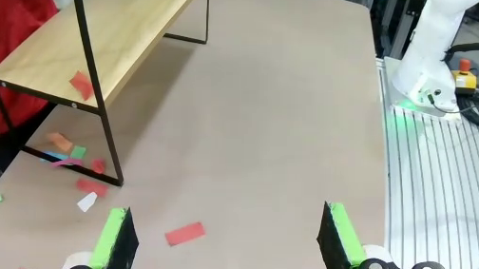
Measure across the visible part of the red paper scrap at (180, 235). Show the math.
Physical size: about 5.4 cm
Opposite edges: (166, 241), (204, 227)
Size in pixels = sqrt((204 - 166)^2 + (241 - 227)^2) = 40 px
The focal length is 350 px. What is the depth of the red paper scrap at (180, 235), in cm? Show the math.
Distance from the camera = focal length * physical size / size in pixels = 350 * 5.4 / 40 = 47.3 cm
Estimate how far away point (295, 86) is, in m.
0.68
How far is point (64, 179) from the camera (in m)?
0.49
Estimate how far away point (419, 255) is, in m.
0.56
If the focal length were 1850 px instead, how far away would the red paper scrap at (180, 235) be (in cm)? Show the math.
Distance from the camera = focal length * physical size / size in pixels = 1850 * 5.4 / 40 = 249.8 cm
